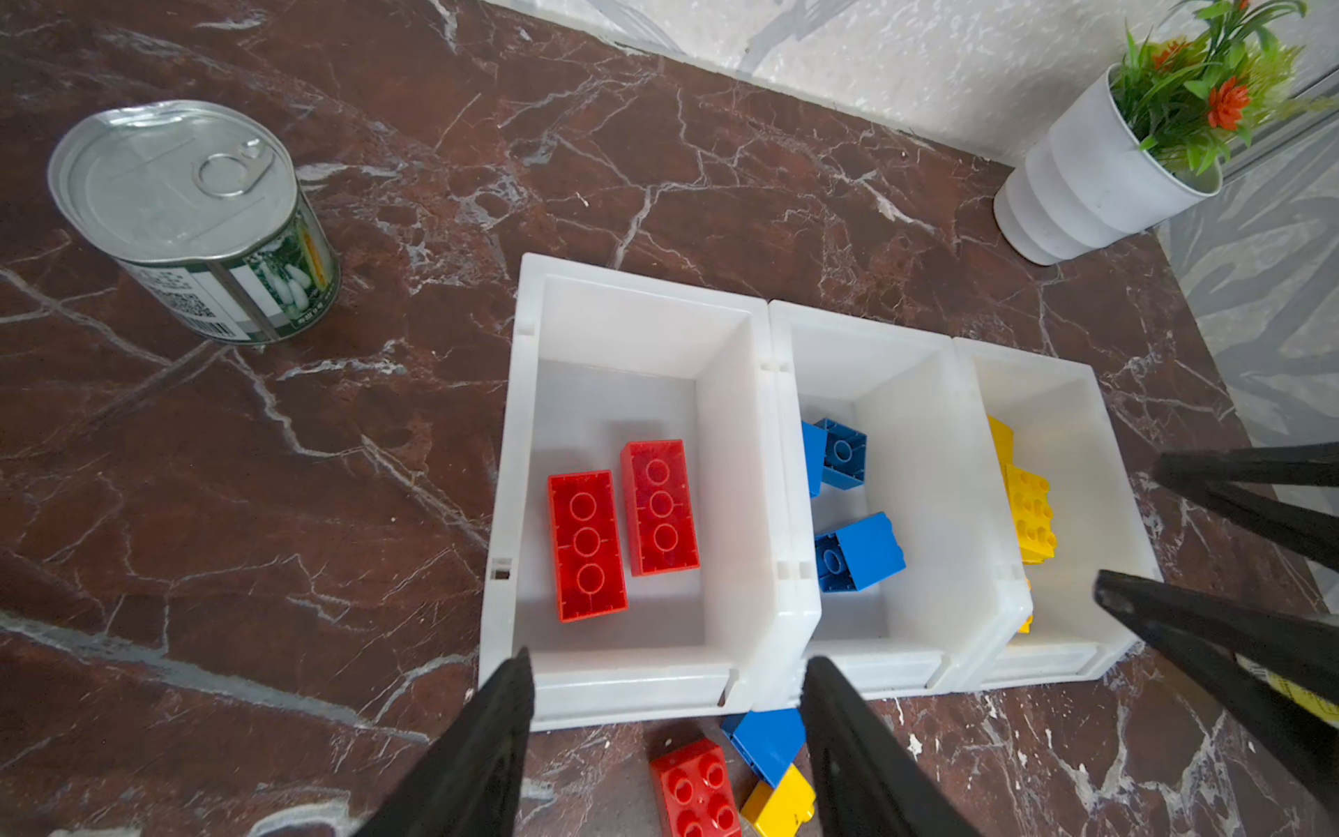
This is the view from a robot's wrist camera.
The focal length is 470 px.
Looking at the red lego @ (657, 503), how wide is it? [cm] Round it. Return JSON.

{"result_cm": 4}

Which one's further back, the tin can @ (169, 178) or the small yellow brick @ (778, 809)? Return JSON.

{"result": "small yellow brick"}

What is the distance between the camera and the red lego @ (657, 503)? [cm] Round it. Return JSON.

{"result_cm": 25}

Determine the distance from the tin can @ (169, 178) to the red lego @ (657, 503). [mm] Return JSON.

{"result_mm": 243}

